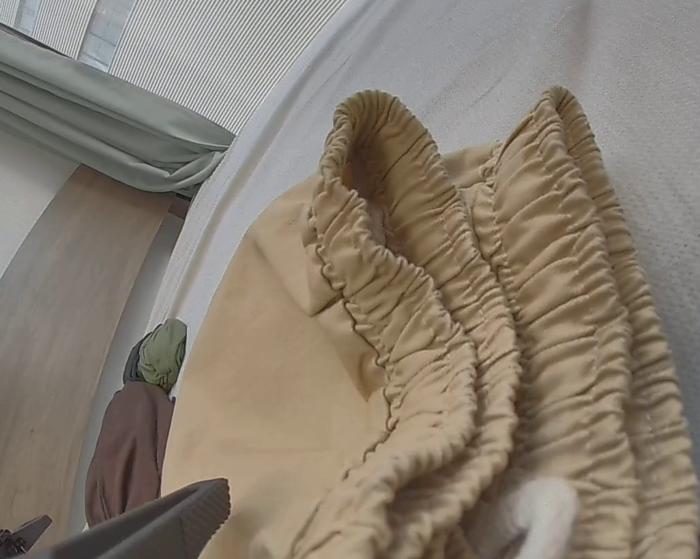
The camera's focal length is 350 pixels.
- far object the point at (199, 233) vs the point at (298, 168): the point at (199, 233)
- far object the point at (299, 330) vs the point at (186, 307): the point at (186, 307)
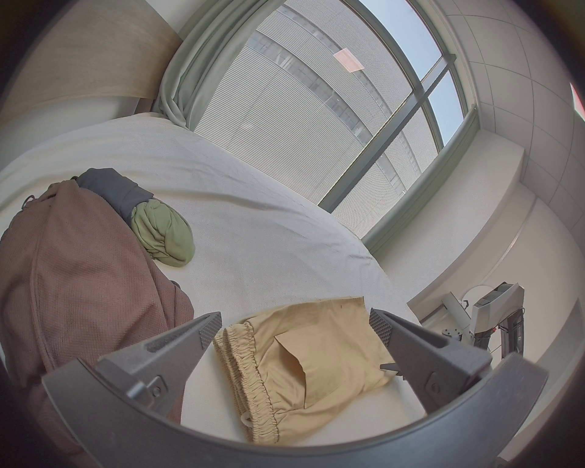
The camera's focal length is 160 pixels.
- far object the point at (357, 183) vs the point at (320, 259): the point at (357, 183)
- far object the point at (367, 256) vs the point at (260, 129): the point at (367, 256)
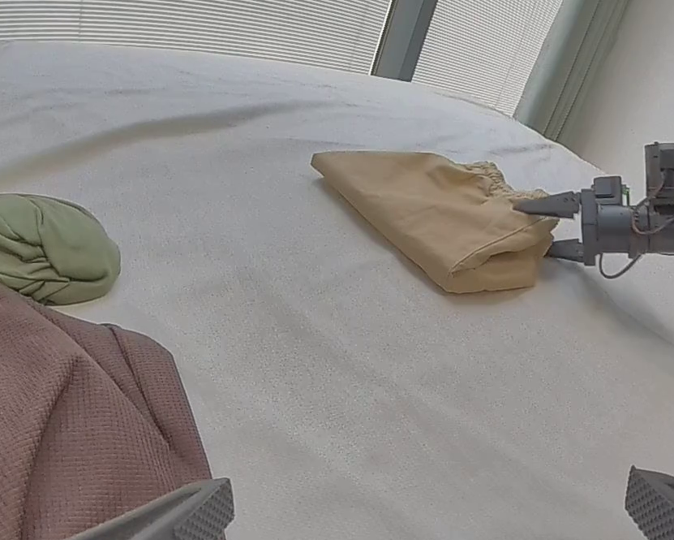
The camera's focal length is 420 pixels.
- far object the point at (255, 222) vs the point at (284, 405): the point at (255, 222)
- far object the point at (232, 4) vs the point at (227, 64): the point at (232, 4)
